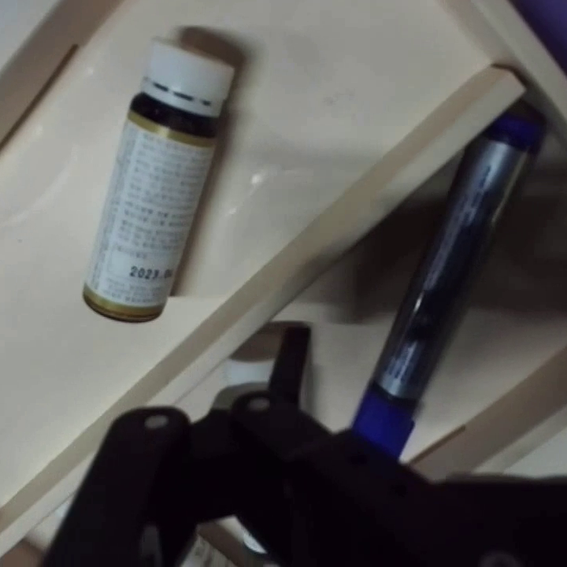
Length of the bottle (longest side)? 7.7 centimeters
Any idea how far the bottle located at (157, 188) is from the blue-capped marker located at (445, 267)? 8.3 centimeters
